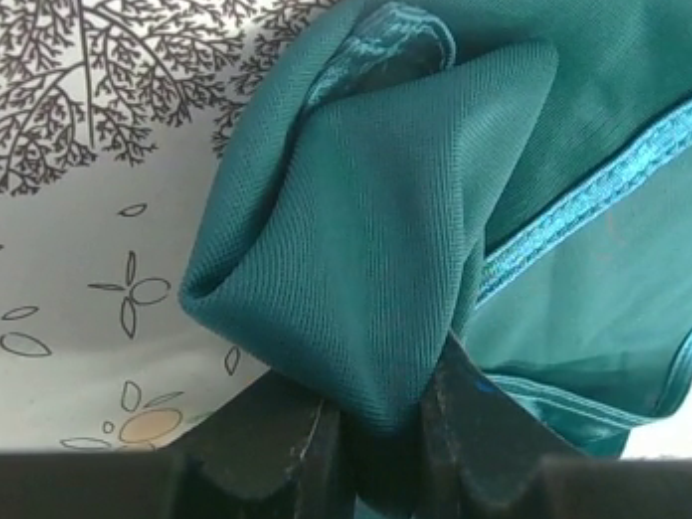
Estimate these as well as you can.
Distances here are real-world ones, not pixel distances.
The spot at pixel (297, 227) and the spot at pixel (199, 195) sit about 20 mm from each other.
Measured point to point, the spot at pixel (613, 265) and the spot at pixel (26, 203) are 156 mm apart.
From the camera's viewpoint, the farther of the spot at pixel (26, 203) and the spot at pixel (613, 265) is the spot at pixel (613, 265).
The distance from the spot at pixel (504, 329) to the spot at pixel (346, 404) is 106 mm.
